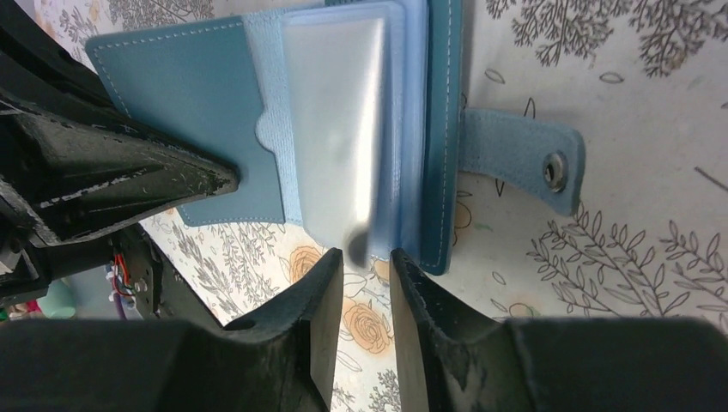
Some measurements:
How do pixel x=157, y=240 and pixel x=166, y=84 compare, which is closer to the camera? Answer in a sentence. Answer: Pixel x=166, y=84 is in front.
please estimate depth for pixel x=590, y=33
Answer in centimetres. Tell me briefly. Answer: 10.3 cm or so.
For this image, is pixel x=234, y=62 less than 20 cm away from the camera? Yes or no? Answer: Yes.
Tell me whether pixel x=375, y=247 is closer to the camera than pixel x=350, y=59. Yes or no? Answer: No.
